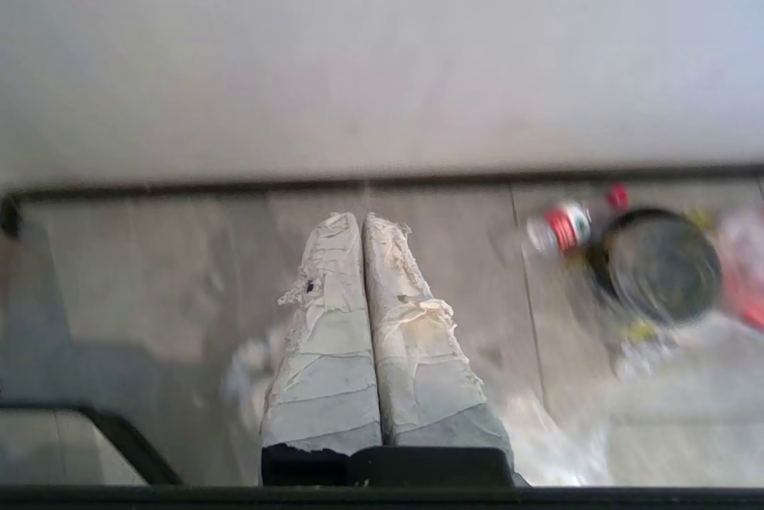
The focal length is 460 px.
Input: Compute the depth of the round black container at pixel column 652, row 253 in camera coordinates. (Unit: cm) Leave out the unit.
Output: 63.4
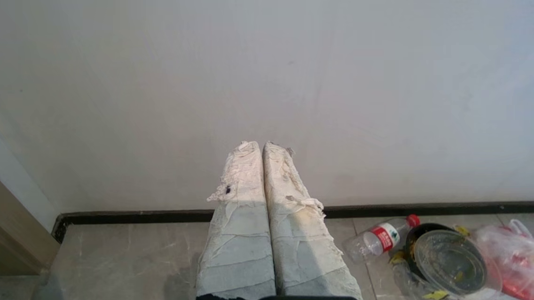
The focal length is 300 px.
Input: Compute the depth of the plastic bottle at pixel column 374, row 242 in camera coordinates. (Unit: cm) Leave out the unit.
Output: 75.6
